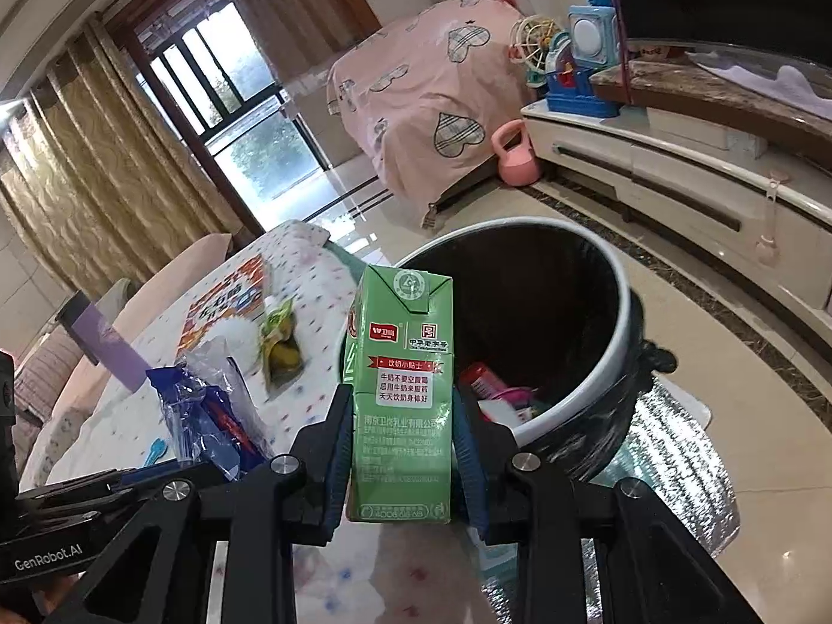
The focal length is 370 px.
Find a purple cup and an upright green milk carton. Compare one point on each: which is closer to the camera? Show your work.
Purple cup: pixel (100, 344), depth ≈ 44.2 cm
Upright green milk carton: pixel (402, 409), depth ≈ 11.0 cm
Depths: 11.0 < 44.2
Answer: upright green milk carton
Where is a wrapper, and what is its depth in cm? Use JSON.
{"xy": [202, 415], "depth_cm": 14.5}
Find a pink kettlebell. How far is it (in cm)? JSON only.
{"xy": [516, 155], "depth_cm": 131.2}
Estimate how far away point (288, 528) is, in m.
0.063
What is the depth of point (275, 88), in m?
3.067
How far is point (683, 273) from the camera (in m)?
0.710
